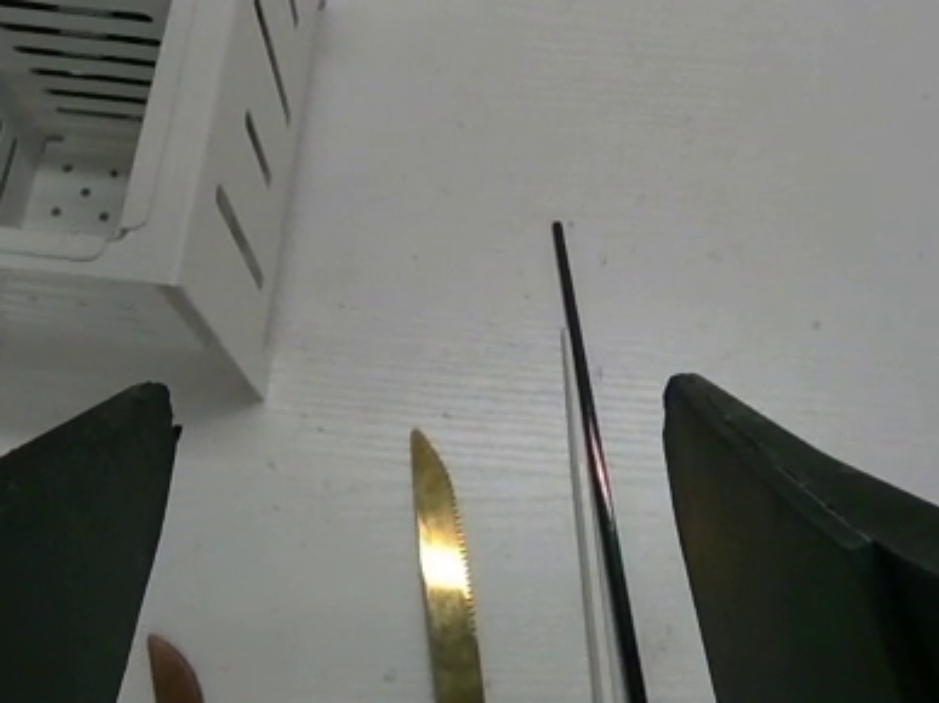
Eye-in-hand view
- If the arm picks up objects in order from the left of the image to the right, which does it grab first, the gold knife near (447, 619) or the black chopstick near (598, 464)?
= the gold knife
- A scanner reads this picture one horizontal line at a time, beginning with the bottom line. Which of the gold knife near (447, 619) or the black chopstick near (598, 464) does it reach first?
= the gold knife
- An arrow in the image starts at the gold knife near (447, 619) and ends at the black chopstick near (598, 464). Ignoring vertical movement, which way does it point, right or left?
= right
- Compared with the spot now at the image centre, does the white container near (13, 100) slip out of the picture later or earlier when the camera turns right?
= earlier
- If the picture loses rows of pixels from its top, does the black chopstick near (598, 464) outlast the gold knife near (447, 619)?
= no
- Would the white container near (13, 100) appear on the right or left if this photo were shown mirrored?
= right
